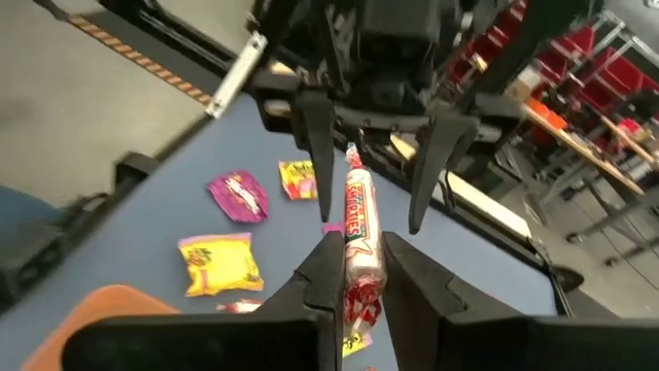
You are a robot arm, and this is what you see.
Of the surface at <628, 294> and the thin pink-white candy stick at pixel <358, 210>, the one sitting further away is the surface at <628, 294>.
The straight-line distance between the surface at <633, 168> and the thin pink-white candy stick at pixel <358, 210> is 4.0 metres.
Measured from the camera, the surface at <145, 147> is 1.4 metres away.
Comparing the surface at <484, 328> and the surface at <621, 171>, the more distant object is the surface at <621, 171>.
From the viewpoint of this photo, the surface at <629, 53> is 3.7 metres away.
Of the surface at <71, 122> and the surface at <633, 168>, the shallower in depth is the surface at <71, 122>.
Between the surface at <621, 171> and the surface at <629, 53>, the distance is 1.6 metres.
